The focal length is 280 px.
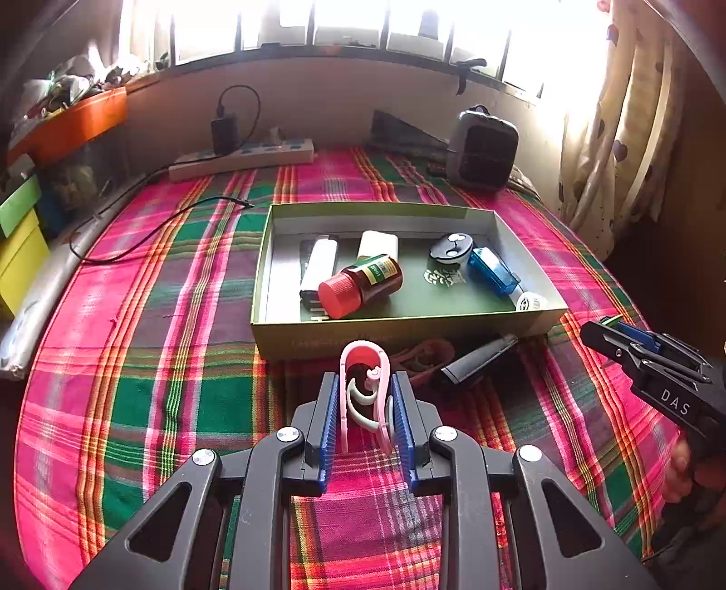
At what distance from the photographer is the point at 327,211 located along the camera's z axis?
0.25 meters

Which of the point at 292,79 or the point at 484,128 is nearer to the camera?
the point at 484,128

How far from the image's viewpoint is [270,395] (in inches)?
6.23

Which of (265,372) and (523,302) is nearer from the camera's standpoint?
(265,372)

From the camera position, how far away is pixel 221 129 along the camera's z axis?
0.34 meters

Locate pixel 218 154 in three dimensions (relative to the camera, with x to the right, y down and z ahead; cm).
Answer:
(-24.3, -25.9, 37.4)

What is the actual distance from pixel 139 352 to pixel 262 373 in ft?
0.35

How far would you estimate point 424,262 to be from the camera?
25.4 cm

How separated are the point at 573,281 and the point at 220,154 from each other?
561 mm

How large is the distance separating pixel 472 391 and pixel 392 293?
0.10 meters

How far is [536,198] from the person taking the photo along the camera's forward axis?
46.5cm

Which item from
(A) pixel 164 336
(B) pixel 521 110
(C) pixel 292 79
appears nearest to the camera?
(A) pixel 164 336

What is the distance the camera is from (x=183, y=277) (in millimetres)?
216

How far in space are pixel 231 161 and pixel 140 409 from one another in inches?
15.60

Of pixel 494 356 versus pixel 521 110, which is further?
pixel 521 110

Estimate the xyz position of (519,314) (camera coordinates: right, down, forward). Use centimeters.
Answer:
(11.3, 0.4, 17.8)

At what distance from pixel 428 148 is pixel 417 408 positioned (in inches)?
20.84

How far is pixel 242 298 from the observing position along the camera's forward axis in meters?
0.21

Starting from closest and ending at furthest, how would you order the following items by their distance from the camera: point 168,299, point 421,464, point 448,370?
point 421,464, point 448,370, point 168,299

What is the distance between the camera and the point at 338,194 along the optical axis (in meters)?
0.33

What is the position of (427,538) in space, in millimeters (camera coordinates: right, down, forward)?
(35, 123, 109)

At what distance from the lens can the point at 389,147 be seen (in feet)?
1.62

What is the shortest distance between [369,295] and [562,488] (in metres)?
0.16
